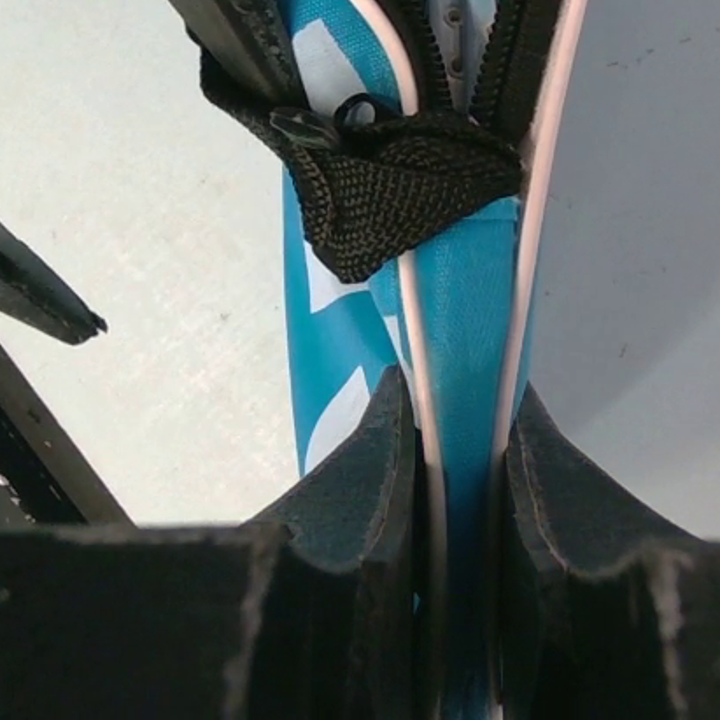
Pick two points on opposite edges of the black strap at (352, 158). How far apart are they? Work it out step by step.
True size ≈ 2.5 cm
Edges: (327, 267), (367, 96)
Size in pixels = √((367 − 327)² + (267 − 96)²) = 176 px
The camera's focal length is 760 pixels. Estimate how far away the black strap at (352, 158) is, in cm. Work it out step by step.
Distance = focal length × true size ÷ size in pixels = 760 × 2.5 ÷ 176 = 10.8 cm
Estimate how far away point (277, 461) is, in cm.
32.1
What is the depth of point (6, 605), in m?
0.032
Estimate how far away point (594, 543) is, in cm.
7.2
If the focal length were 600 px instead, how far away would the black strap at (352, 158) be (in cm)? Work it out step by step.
Distance = focal length × true size ÷ size in pixels = 600 × 2.5 ÷ 176 = 8.5 cm
